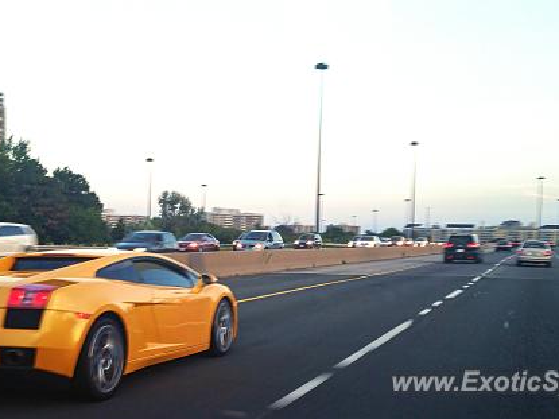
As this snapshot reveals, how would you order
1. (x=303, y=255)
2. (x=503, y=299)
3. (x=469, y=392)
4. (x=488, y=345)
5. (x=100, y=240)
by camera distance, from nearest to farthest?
(x=469, y=392) < (x=488, y=345) < (x=503, y=299) < (x=303, y=255) < (x=100, y=240)

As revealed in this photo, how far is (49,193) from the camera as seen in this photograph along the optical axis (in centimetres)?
6664

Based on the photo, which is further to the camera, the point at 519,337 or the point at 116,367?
the point at 519,337

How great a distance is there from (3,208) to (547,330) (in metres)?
58.3

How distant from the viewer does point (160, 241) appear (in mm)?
32881

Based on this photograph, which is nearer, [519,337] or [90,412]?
[90,412]

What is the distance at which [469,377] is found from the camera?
7736 millimetres

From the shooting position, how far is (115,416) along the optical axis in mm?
5888

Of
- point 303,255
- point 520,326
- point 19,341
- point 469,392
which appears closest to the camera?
point 19,341

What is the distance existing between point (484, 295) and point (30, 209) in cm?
5433

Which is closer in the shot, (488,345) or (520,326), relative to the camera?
(488,345)

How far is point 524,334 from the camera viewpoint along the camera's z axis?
11123 millimetres

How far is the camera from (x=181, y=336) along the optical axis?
7796 mm

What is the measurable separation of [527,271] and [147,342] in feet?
91.4

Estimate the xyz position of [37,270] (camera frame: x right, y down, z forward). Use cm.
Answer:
(-253, 63, 748)

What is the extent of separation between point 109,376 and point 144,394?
403mm

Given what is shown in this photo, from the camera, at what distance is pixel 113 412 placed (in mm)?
6025

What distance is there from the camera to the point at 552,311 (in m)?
14.6

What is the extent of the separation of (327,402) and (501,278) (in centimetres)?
2117

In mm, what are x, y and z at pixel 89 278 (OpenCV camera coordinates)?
(-1802, 652, 6797)

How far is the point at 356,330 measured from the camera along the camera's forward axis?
37.3ft

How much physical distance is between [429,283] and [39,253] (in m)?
17.1

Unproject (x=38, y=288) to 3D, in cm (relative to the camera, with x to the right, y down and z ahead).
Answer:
(-205, 67, 608)
